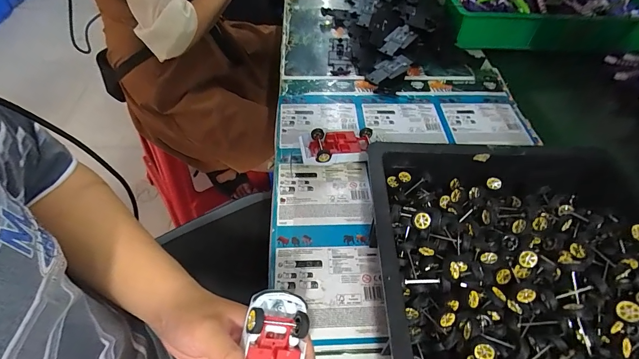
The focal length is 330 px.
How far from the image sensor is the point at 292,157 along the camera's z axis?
20.12 inches

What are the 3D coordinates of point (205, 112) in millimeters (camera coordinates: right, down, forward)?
(-272, -160, 789)

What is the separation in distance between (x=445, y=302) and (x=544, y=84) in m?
0.76

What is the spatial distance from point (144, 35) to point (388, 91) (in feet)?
1.59

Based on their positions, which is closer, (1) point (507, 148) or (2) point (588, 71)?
(1) point (507, 148)

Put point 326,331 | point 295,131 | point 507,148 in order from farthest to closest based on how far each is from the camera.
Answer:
point 295,131 > point 507,148 > point 326,331

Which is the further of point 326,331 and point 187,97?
point 187,97

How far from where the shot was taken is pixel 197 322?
264 millimetres

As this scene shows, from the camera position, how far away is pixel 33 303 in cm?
21.4

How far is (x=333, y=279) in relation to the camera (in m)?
0.40

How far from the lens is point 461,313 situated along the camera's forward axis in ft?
1.04

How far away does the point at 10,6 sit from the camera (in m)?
1.78

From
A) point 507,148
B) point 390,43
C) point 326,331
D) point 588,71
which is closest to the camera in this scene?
point 326,331

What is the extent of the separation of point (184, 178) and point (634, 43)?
1.21 metres

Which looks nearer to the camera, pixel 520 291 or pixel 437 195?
pixel 520 291

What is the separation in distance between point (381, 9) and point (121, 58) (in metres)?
0.59

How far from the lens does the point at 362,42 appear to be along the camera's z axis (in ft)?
2.25

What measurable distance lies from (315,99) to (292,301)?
15.95 inches

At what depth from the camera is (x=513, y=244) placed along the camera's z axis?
35.4 centimetres

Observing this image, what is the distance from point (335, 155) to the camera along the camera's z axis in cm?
47.8

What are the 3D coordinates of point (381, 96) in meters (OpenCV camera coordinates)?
(0.114, -0.153, 0.611)

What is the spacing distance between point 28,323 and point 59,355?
57 millimetres

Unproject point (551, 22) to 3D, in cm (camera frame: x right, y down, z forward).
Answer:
(48.4, -32.7, 69.0)
